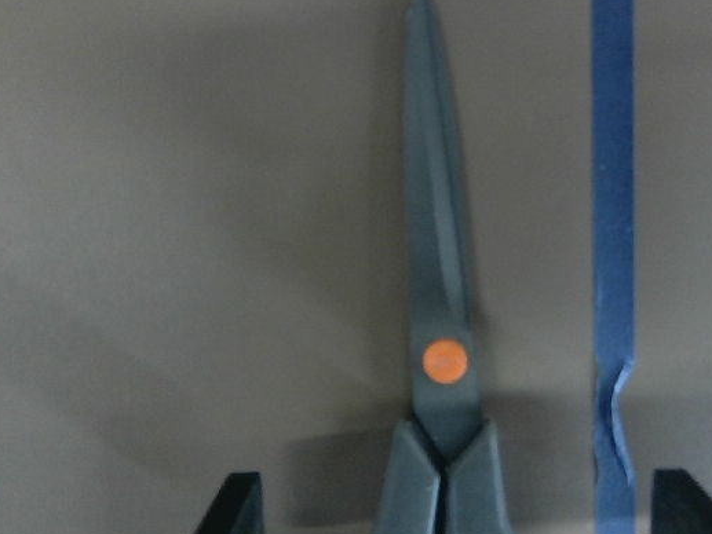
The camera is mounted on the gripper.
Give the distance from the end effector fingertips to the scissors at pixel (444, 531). 1.6 cm
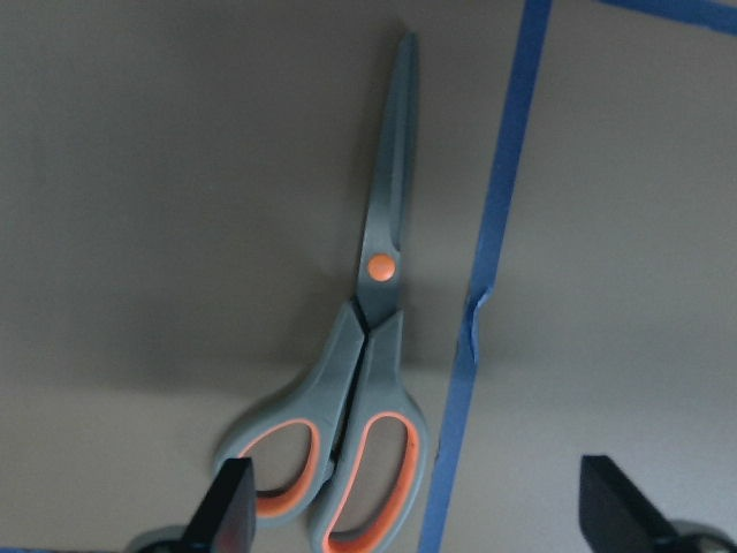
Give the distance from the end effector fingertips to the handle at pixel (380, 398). 4.5 cm
